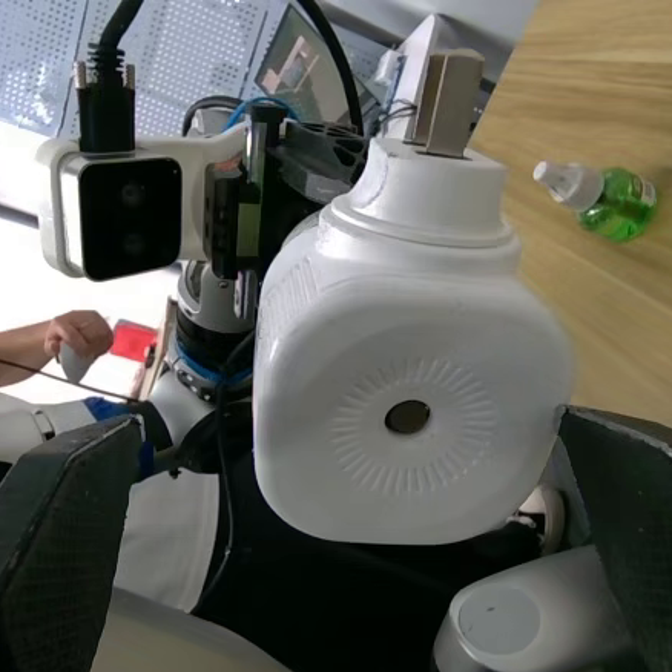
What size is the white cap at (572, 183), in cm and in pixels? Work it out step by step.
True size: about 4.7 cm
Opposite edges: (536, 165), (599, 197)
Size in pixels = sqrt((599 - 536)^2 + (197 - 165)^2) = 71 px
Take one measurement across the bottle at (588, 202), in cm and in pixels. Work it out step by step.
True size: about 3.5 cm
Opposite edges: (580, 223), (602, 171)
Size in pixels = sqrt((602 - 580)^2 + (223 - 171)^2) = 56 px
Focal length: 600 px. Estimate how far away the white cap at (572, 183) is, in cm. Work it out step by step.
Distance from the camera = focal length * true size / size in pixels = 600 * 4.7 / 71 = 39.7 cm
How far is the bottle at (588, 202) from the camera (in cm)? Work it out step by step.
Distance from the camera = focal length * true size / size in pixels = 600 * 3.5 / 56 = 37.5 cm
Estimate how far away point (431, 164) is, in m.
0.09
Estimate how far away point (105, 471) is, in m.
0.09
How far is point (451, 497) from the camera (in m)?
0.11
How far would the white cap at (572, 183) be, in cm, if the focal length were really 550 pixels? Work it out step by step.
Distance from the camera = focal length * true size / size in pixels = 550 * 4.7 / 71 = 36.4 cm
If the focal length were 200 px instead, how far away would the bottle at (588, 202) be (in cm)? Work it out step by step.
Distance from the camera = focal length * true size / size in pixels = 200 * 3.5 / 56 = 12.5 cm
